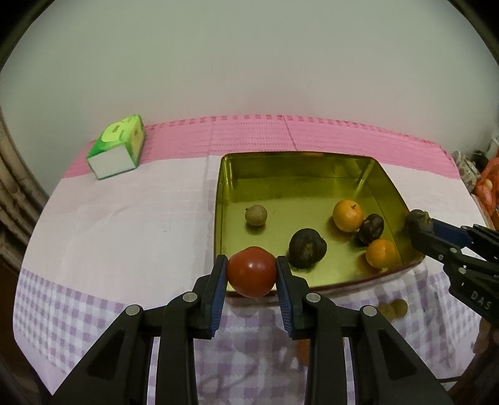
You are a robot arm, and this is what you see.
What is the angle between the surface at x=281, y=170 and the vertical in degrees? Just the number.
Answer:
0
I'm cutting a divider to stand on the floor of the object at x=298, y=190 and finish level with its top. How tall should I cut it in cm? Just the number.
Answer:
4.4
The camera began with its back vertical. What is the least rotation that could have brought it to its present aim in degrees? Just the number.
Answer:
51
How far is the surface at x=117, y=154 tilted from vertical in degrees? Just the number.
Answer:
2
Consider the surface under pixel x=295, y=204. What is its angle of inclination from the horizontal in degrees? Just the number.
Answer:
0
